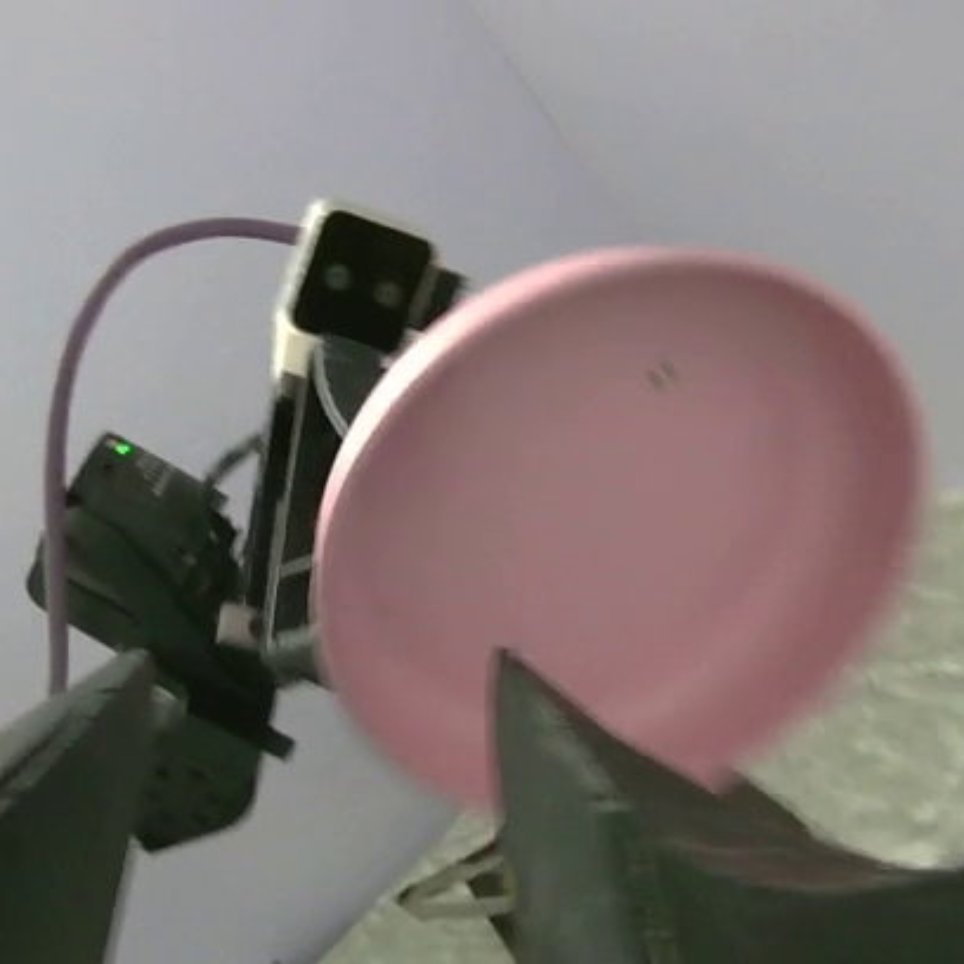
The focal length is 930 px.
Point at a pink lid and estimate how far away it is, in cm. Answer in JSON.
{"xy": [641, 473], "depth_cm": 18.1}
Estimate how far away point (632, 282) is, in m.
0.151
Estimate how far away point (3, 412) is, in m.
0.739
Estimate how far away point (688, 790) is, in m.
0.092
